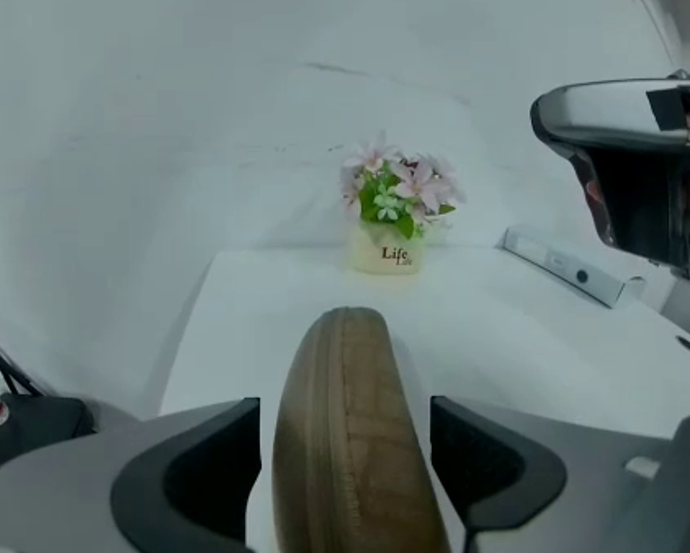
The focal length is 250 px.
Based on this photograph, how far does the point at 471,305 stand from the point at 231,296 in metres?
0.315

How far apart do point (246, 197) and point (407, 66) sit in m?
0.358

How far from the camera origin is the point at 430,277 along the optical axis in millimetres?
381

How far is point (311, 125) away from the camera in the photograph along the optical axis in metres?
0.358

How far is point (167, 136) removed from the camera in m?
0.300

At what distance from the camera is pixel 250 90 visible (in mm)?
310

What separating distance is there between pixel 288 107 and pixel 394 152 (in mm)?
194

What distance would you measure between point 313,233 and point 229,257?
14.8 cm

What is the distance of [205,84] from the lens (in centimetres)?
28.5

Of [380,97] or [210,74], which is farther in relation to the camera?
[380,97]

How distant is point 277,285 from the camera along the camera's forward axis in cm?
31.2

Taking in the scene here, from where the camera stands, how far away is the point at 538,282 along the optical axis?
0.425m

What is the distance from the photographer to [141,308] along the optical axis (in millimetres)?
389

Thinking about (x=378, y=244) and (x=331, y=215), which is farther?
(x=331, y=215)

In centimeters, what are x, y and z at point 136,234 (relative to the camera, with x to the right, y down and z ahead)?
(-35.0, -7.4, 34.1)

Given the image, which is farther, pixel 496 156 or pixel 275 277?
pixel 496 156

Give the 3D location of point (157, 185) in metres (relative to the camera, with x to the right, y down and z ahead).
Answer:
(-0.295, -0.146, 0.325)

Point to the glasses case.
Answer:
(357, 511)
